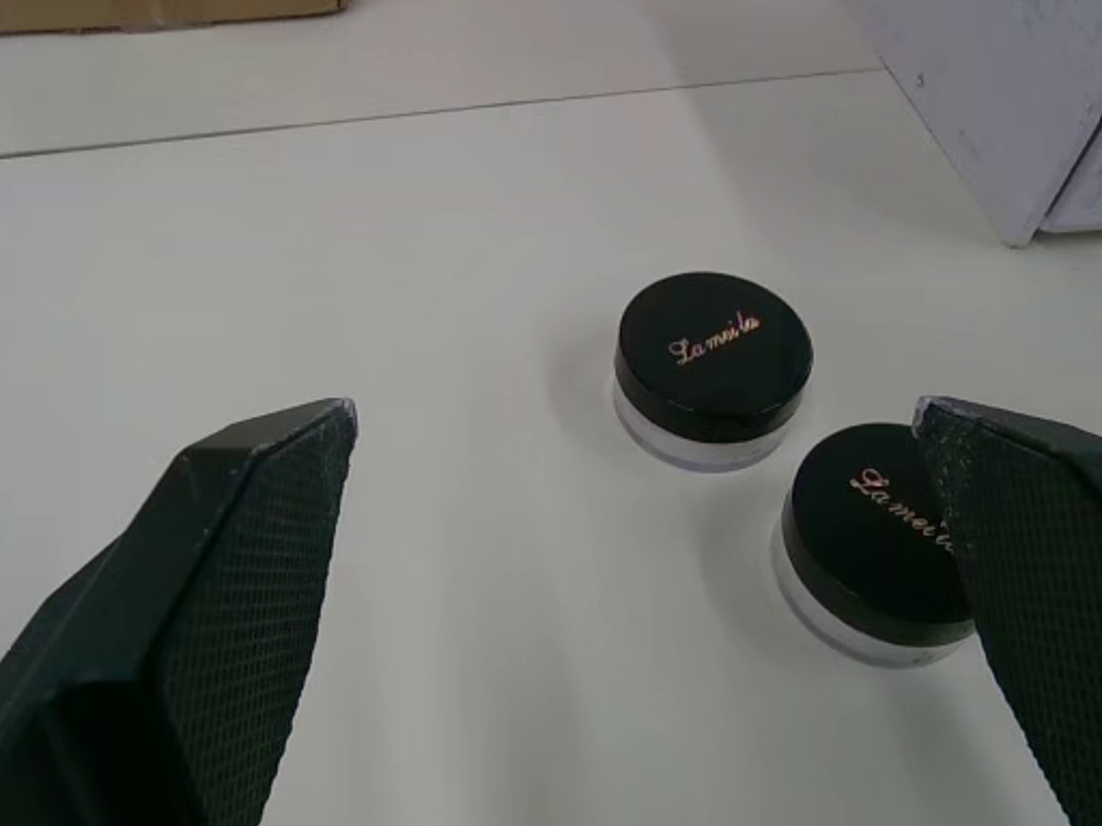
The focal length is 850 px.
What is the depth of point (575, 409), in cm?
24.0
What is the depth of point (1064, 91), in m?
0.25
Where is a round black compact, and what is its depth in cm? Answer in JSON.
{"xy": [870, 599], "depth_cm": 17.9}
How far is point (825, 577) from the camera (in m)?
0.18
